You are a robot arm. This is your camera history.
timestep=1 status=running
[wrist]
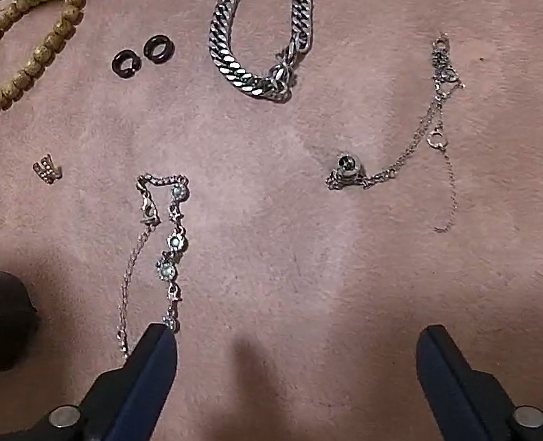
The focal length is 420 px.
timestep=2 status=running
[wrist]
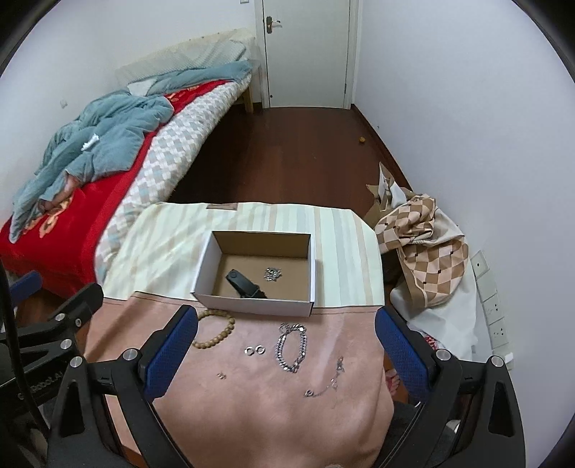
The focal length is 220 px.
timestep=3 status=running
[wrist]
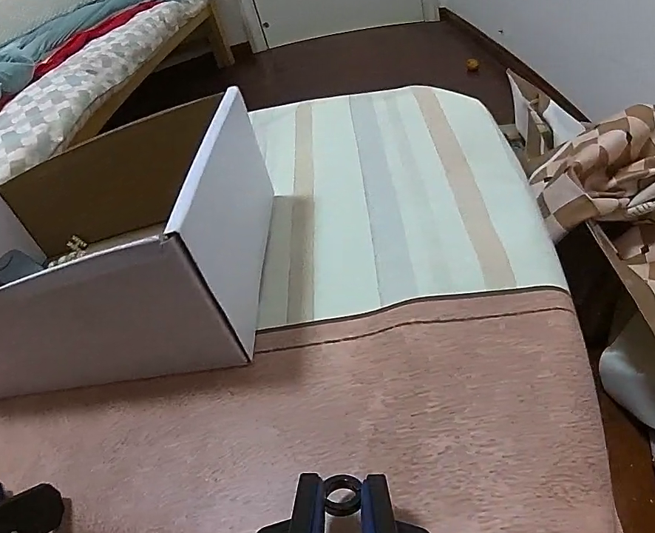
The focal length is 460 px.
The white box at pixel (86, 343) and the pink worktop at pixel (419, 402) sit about 13 cm from each other.
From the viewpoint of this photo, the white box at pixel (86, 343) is 17 cm away.
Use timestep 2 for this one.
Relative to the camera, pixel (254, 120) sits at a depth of 183 cm.
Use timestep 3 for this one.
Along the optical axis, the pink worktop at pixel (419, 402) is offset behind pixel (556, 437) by 2 cm.
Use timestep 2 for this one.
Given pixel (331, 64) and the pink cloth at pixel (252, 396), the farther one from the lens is pixel (331, 64).
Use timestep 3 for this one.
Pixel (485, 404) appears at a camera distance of 15 cm.
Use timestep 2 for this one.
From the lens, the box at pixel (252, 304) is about 31 cm away.
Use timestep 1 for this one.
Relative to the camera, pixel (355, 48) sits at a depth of 17 cm.
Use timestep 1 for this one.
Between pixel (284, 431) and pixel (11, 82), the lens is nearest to pixel (284, 431).
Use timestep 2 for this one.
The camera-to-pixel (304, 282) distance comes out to 39 cm.
